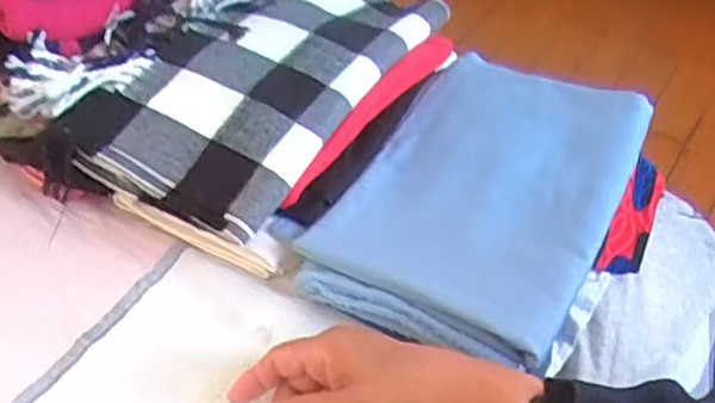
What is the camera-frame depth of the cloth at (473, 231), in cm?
58.6
